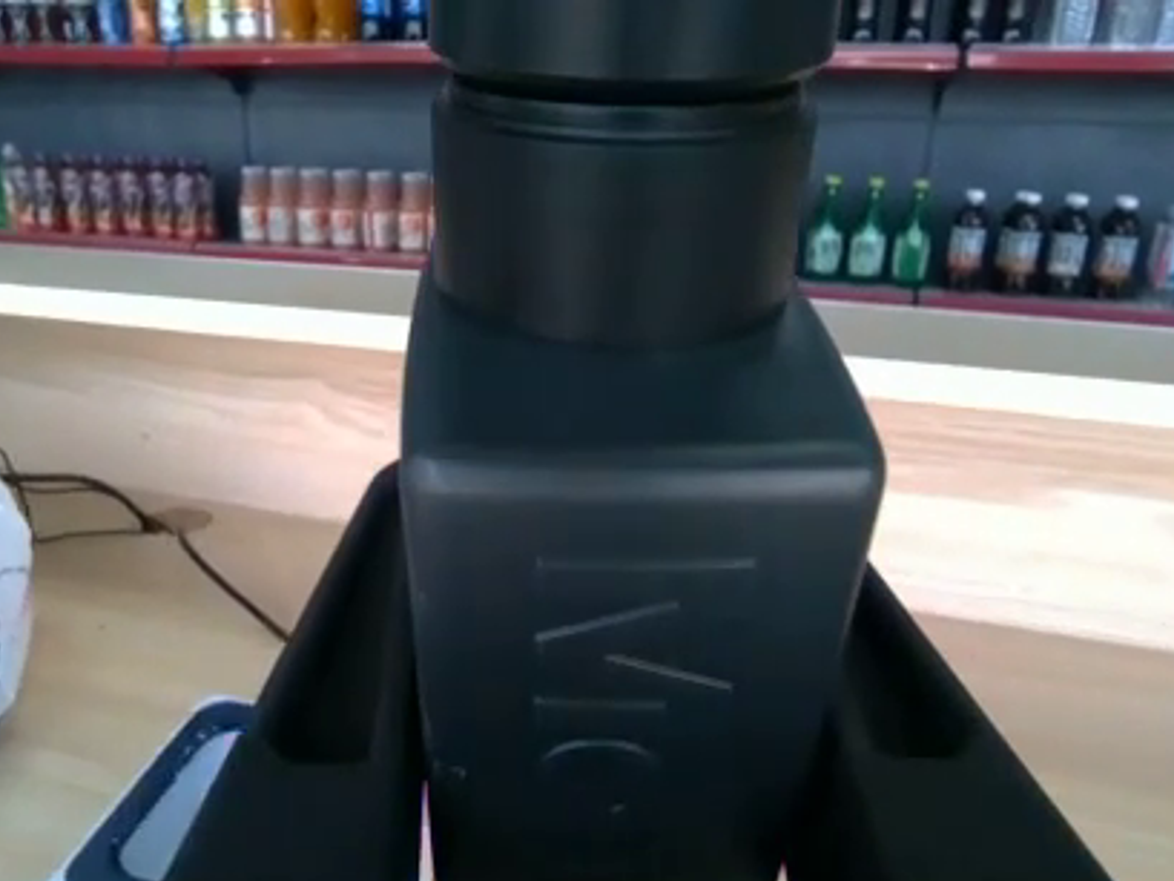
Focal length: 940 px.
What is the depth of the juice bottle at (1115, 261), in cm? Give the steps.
Real size ≈ 17.0 cm
Endpoints: (1111, 299), (1122, 197)
Size in pixels = √((1122 − 1111)² + (299 − 197)²) = 103 px
Depth = focal length × real size / size in pixels = 940 × 17.0 / 103 = 155.1 cm
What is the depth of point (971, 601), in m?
0.514
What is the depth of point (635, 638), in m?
0.074
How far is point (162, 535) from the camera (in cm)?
61.7
